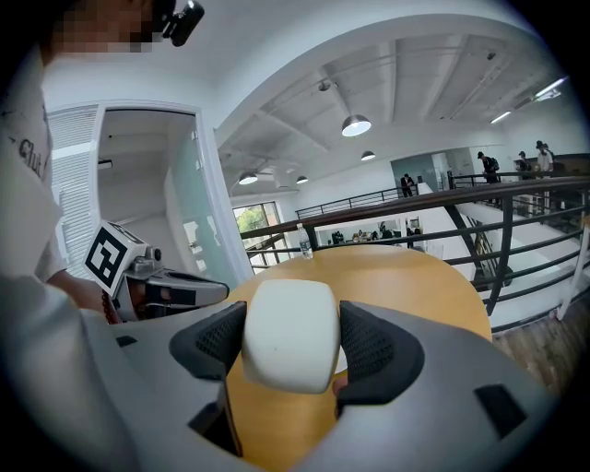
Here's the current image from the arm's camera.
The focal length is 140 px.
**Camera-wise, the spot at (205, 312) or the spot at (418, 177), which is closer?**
the spot at (205, 312)

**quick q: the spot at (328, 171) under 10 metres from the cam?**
yes

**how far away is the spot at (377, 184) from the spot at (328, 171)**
2.33 metres

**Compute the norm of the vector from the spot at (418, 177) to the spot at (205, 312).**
7.12 metres

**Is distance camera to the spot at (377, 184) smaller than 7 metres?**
yes

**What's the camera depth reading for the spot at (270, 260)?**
5.78 metres

